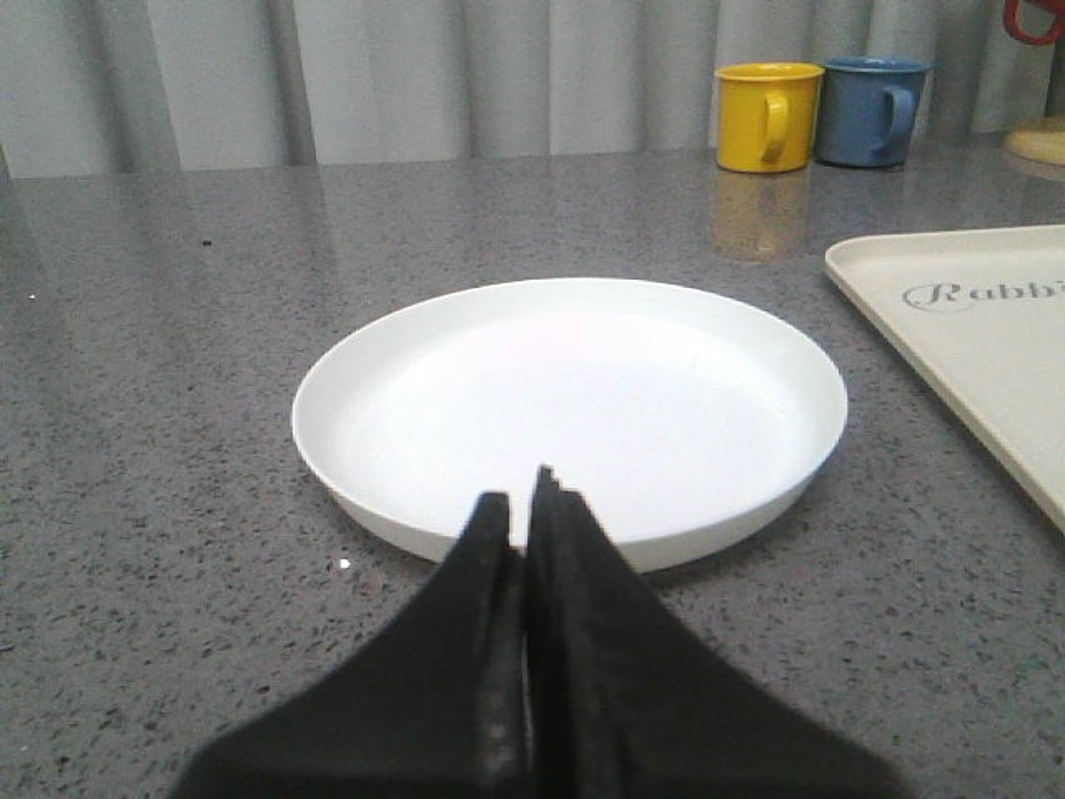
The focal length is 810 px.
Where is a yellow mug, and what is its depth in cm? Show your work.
Position in the image: (767, 117)
Endpoints: (719, 118), (814, 118)
Size in pixels = 814 − 719 = 95 px
True size ≈ 6.6 cm
Distance from the camera = focal length × true size / size in pixels = 810 × 6.6 / 95 = 56.3 cm
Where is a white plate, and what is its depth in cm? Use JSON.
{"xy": [674, 403], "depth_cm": 29.8}
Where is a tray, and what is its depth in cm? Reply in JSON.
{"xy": [970, 300], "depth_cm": 36.5}
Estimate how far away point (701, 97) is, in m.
0.690
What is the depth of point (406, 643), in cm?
7.7
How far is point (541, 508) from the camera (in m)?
0.113
